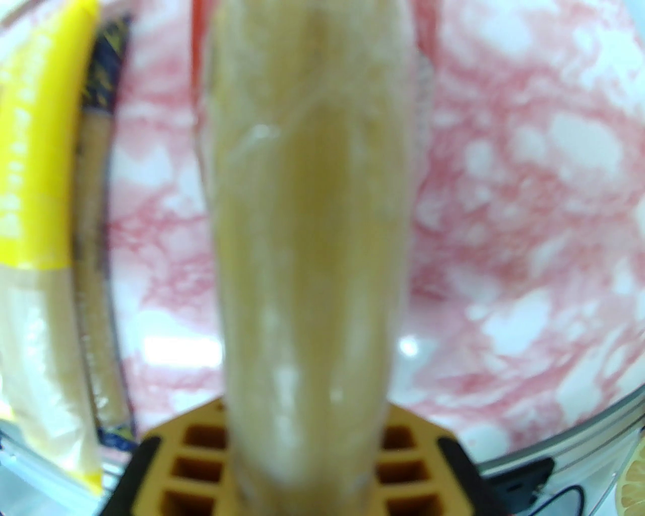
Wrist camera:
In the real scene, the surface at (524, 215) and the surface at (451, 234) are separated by 5.0 centimetres, point to point.
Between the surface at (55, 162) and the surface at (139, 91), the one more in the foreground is the surface at (55, 162).
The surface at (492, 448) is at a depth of 17.0 centimetres.
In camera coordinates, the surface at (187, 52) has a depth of 16.3 centimetres.
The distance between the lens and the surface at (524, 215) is 15.8 centimetres.
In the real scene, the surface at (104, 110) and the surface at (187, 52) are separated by 5.9 centimetres, point to point.
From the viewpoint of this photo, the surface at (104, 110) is 15.6 centimetres away.
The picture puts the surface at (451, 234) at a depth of 16.2 centimetres.
